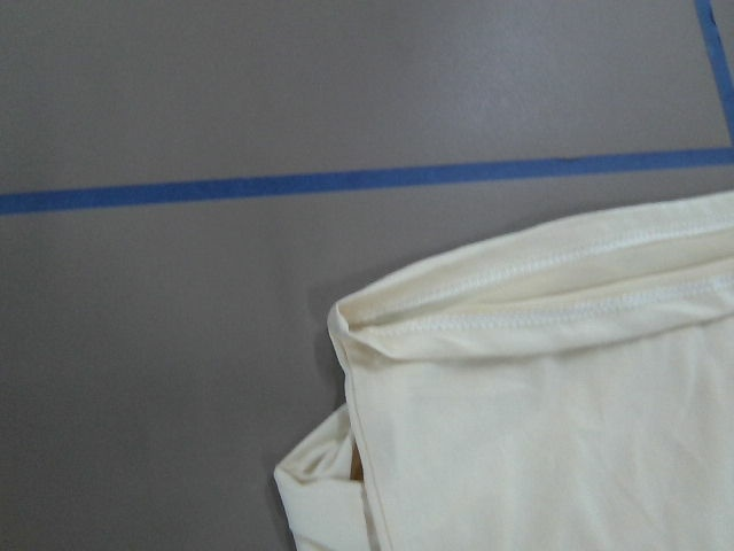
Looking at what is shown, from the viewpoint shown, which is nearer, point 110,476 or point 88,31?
point 110,476

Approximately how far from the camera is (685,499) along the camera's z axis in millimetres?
233

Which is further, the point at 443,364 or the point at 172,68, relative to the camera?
the point at 172,68

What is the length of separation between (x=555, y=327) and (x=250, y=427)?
5.53 inches

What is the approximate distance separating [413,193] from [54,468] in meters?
0.20

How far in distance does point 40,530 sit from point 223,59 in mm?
225

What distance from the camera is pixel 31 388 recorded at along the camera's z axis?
0.23 meters

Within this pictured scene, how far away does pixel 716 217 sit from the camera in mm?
254

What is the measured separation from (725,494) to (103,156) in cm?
31.9

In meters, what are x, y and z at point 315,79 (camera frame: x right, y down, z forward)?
(-0.026, -0.099, 0.265)

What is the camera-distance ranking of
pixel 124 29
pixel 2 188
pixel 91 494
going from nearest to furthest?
pixel 91 494
pixel 2 188
pixel 124 29

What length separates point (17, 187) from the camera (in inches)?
9.51

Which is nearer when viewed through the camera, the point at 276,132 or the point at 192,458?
the point at 192,458

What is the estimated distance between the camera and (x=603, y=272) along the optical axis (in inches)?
9.62

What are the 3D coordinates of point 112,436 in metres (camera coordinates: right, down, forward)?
(-0.107, 0.067, 0.225)

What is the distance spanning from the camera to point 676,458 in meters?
0.24

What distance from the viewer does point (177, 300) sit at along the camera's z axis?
0.779 ft

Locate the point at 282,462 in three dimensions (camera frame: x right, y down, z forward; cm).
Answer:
(-3.6, 7.7, 22.5)

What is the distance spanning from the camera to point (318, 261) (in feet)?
0.81

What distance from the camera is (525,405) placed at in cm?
23.4

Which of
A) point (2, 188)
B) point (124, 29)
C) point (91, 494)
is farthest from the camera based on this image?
point (124, 29)

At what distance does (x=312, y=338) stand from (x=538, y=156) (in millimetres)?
143

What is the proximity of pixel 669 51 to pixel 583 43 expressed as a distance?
1.88 inches
